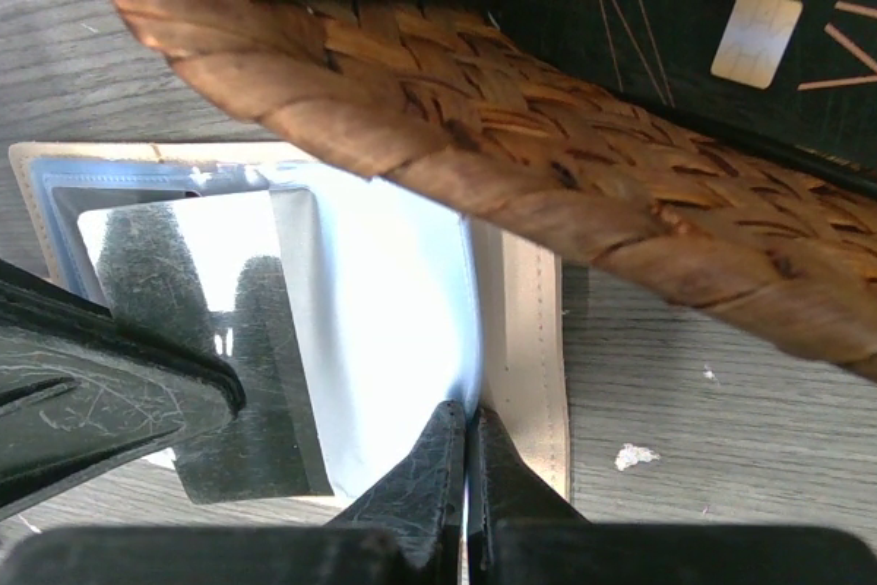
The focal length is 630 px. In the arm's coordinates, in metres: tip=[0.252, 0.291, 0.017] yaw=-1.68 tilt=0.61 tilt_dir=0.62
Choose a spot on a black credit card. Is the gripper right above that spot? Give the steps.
Black credit card: at (836, 76)
Going straight down, the gripper lands at: (479, 412)
Offset right in the picture ≈ 0.060 m
Offset up in the picture ≈ 0.077 m
Picture right, in the arm's axes = (cos(yaw), sin(yaw)) = (cos(-1.68), sin(-1.68)) = (-0.109, -0.994)
Picture up, in the arm's axes = (-sin(yaw), cos(yaw)) = (0.994, -0.109)
Move = offset right × picture right + offset up × picture up = 0.060 × (-0.109, -0.994) + 0.077 × (0.994, -0.109) = (0.070, -0.068) m
Goal = tip + move = (0.252, 0.291) + (0.070, -0.068) = (0.322, 0.223) m
Length of the move = √(0.070² + (-0.068)²) = 0.098 m
Lined up (within 0.02 m)? 0.098 ≥ 0.02, so no
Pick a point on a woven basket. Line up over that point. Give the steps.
Woven basket: at (398, 88)
Going straight down, the gripper lands at: (479, 412)
Offset right in the picture ≈ 0.025 m (as if seen from straight overhead; perspective puts the point's pixel left of the landing spot)
Offset up in the picture ≈ 0.077 m
Picture right, in the arm's axes = (cos(yaw), sin(yaw)) = (cos(-1.68), sin(-1.68)) = (-0.109, -0.994)
Picture up, in the arm's axes = (-sin(yaw), cos(yaw)) = (0.994, -0.109)
Move = offset right × picture right + offset up × picture up = 0.025 × (-0.109, -0.994) + 0.077 × (0.994, -0.109) = (0.074, -0.033) m
Goal = tip + move = (0.252, 0.291) + (0.074, -0.033) = (0.326, 0.258) m
Length of the move = √(0.074² + (-0.033)²) = 0.081 m
Already lined up (within 0.02 m)? 0.081 ≥ 0.02, so no
